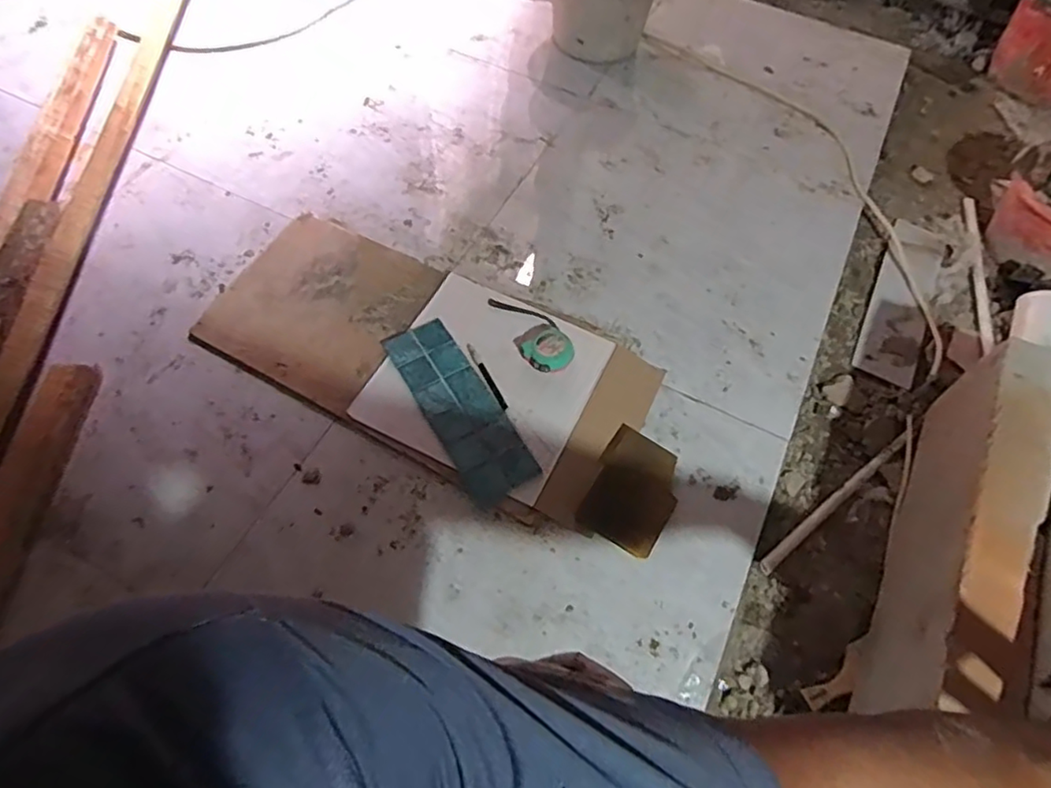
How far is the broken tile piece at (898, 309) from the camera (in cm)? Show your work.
Edge pixels: (921, 228), (880, 379)
Physical size across the line of sight ≈ 28.4 cm
Size in the image = √((921 - 880)² + (379 - 228)²) = 156 px
Focal length ≈ 620 px
Distance = focal length × physical size / size in the image = 620 × 28.4 / 156 = 112.9 cm
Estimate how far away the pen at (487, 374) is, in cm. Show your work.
Edge pixels: (467, 343), (506, 410)
Physical size across the line of sight ≈ 11.4 cm
Size in the image = √((506 - 467)² + (410 - 343)²) = 78 px
Distance = focal length × physical size / size in the image = 620 × 11.4 / 78 = 90.6 cm
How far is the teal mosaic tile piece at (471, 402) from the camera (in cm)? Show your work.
Edge pixels: (409, 329), (510, 492)
Physical size across the line of sight ≈ 27.6 cm
Size in the image = √((510 - 409)² + (492 - 329)²) = 192 px
Distance = focal length × physical size / size in the image = 620 × 27.6 / 192 = 89.1 cm
